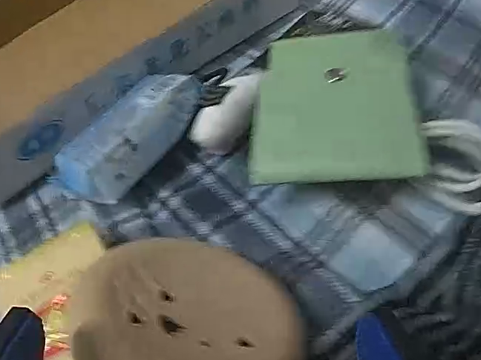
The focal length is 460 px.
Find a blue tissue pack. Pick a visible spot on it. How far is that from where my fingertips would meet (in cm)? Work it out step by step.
Where the fingertips would meet: at (200, 307), depth ≈ 13.1 cm
Blue tissue pack: at (128, 141), depth ≈ 20.6 cm
Ahead = object depth - fingertip depth = 20.6 - 13.1 = 7.5 cm
Right of the fingertips ≈ -3.3 cm
Down from the fingertips ≈ -5.6 cm
Distance = √(ahead² + right² + down²) = √(7.5² + (-3.3)² + (-5.6)²) = 9.9 cm
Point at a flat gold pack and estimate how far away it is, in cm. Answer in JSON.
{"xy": [53, 282], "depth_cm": 18.1}
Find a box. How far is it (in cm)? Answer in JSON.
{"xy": [113, 38], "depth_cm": 31.9}
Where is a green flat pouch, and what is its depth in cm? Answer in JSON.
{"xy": [335, 112], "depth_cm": 18.9}
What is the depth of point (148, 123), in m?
0.210
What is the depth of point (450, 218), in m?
0.176
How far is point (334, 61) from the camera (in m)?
0.209
